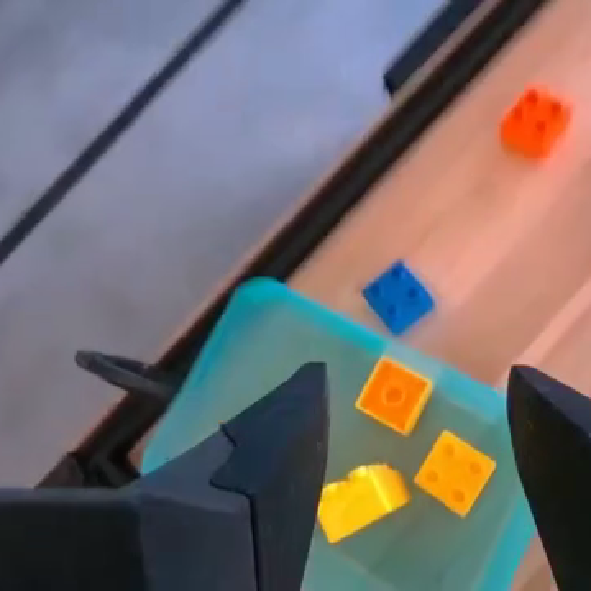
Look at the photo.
**Which is nearer the left edge of the frame, the square orange block at (396,391) or the small orange-red block at (536,123)?
Options: the small orange-red block | the square orange block**
the square orange block

**As the camera sees it, on which side, right or left, is the small orange-red block at (536,123) free to be touched without a sideways swipe also catching the blue block at (396,296)?
Options: right | left**
right

**To drag the square yellow brick at (455,470) toward the middle of the image, which side of it do you hold, right or left?
Options: right | left**
left

